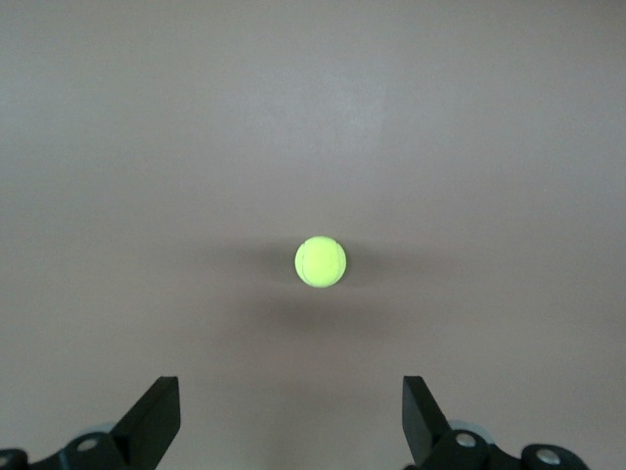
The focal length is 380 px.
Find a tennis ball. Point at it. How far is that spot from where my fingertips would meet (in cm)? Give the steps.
Where the fingertips would meet: pixel (292, 382), depth ~ 16.4 cm
Tennis ball: pixel (320, 257), depth ~ 47.1 cm
Ahead = object depth - fingertip depth = 47.1 - 16.4 = 30.7 cm
Right of the fingertips ~ 1.6 cm
Down from the fingertips ~ -4.0 cm
Straight-line distance = sqrt(ahead**2 + right**2 + down**2) = sqrt(30.7**2 + 1.6**2 + (-4.0)**2) = 31.0 cm
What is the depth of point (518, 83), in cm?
47.1
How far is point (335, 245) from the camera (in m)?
0.481
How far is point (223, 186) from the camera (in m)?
0.513
